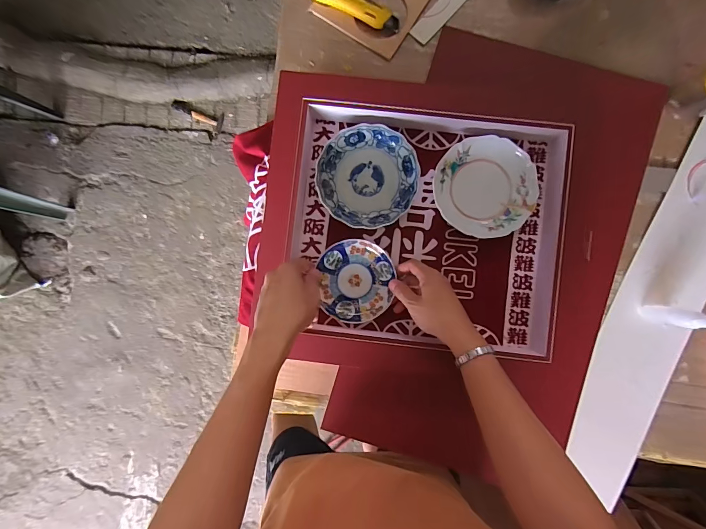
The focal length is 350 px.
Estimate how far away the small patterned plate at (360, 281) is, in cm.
52.3
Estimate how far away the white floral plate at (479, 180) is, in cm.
51.7
